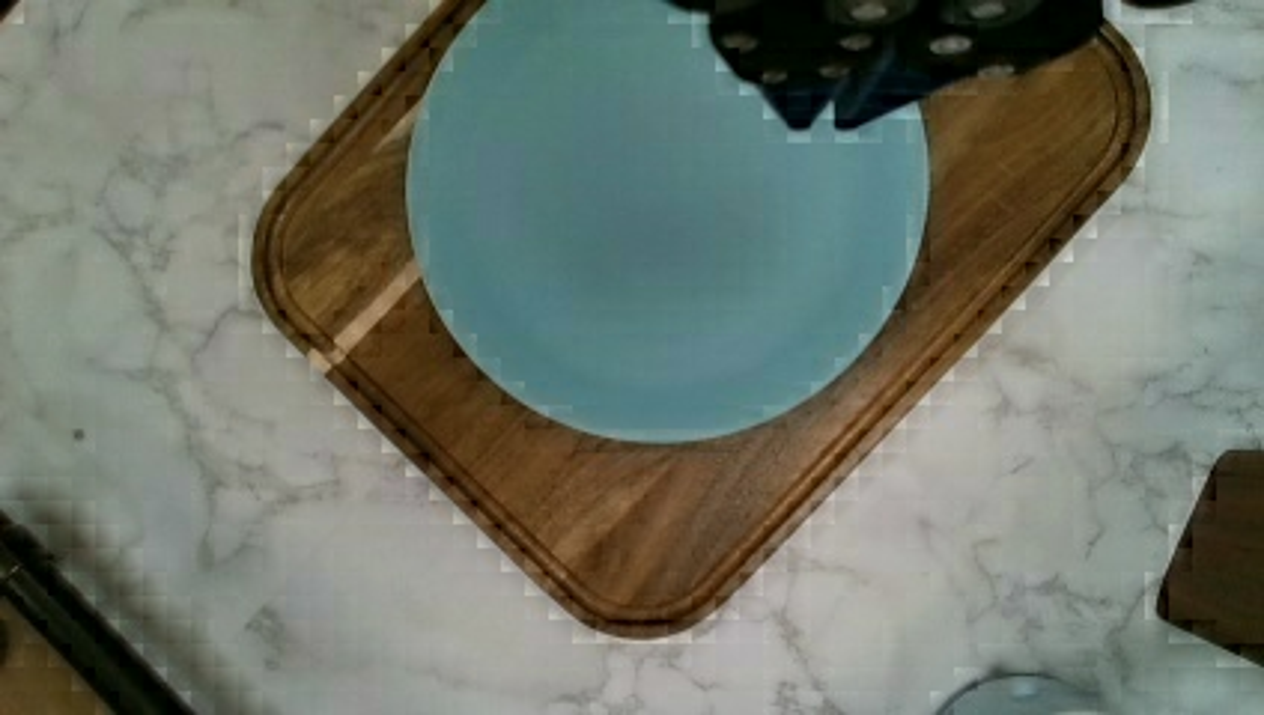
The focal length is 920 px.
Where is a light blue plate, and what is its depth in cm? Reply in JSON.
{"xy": [666, 245], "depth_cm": 45.8}
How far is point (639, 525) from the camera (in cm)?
45.6
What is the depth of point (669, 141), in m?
0.463
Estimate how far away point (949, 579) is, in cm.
45.7
